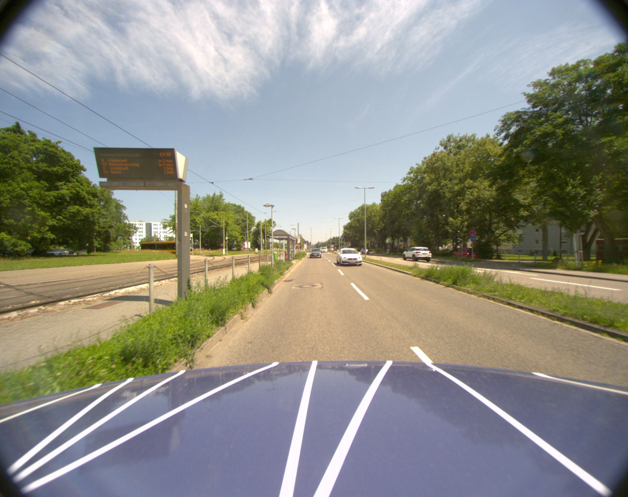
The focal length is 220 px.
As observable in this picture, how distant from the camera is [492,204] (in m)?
25.2

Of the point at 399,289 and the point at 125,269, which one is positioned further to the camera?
the point at 125,269

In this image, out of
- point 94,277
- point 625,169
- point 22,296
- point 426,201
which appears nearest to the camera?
point 22,296

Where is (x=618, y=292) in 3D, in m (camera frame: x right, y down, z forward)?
(10.34, 1.42, 7.53)

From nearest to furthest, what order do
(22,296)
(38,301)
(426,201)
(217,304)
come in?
(217,304) < (38,301) < (22,296) < (426,201)

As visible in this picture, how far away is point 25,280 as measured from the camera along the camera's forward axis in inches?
386

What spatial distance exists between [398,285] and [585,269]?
45.5 feet

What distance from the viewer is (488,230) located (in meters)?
27.8

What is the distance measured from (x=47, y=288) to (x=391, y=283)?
13803 millimetres

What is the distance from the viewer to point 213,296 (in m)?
5.81

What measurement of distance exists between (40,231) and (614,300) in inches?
1734

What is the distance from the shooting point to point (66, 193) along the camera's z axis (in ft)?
91.4

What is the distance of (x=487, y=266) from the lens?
1835cm

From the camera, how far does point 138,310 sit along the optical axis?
504 centimetres

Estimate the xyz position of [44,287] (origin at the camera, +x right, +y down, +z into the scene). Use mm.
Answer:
(-10645, 1444, 8684)

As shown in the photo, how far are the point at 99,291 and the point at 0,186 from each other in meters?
25.3

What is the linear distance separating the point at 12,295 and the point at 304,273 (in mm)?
11809

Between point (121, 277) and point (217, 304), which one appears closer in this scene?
point (217, 304)

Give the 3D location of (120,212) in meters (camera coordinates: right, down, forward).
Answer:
(-65.57, -12.72, 74.16)

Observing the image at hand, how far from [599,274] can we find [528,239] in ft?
172

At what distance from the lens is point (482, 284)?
704 cm

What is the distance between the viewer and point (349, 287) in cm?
891
